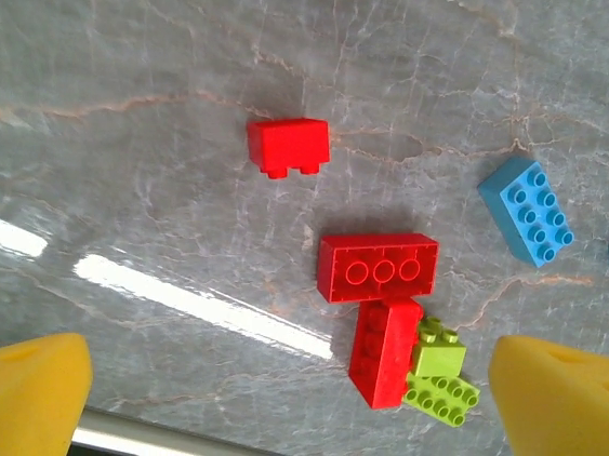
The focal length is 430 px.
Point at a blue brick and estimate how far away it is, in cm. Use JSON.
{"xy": [518, 196], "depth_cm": 25.0}
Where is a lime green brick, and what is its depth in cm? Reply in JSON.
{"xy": [438, 352], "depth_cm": 24.3}
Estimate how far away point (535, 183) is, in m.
0.246
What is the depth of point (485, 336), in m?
0.293
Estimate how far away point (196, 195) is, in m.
0.215
